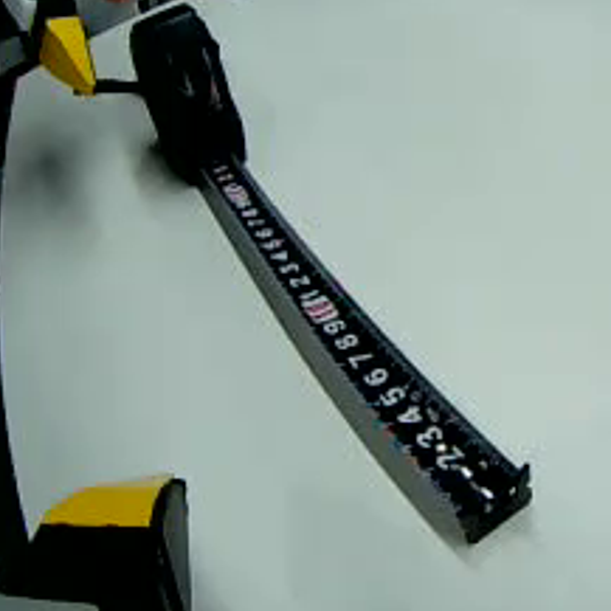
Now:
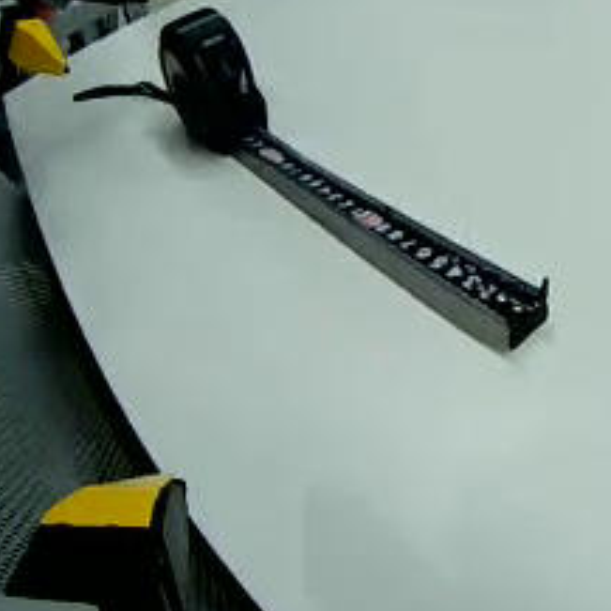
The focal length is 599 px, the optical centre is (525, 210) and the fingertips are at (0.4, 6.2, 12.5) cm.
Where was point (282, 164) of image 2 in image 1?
[245, 210]
